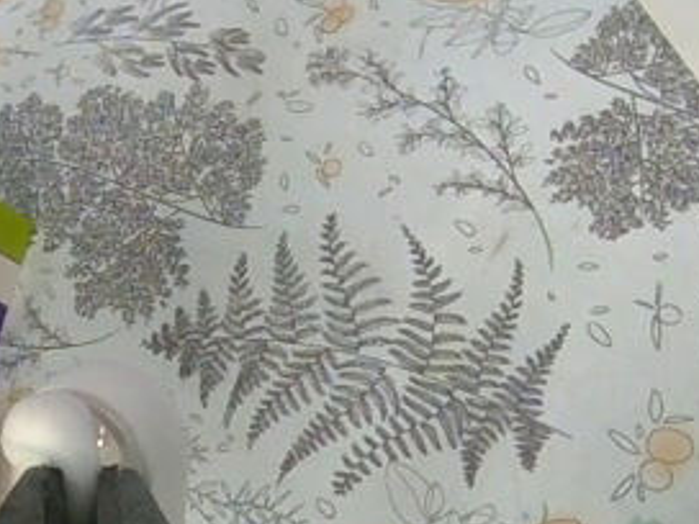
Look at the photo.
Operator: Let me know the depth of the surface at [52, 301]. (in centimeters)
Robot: 46.1cm.
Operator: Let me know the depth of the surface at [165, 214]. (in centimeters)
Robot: 45.6cm.
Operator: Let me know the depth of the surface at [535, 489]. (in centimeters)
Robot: 37.0cm.
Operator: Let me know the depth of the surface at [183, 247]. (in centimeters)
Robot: 44.7cm.
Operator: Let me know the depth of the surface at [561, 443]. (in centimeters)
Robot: 37.3cm.
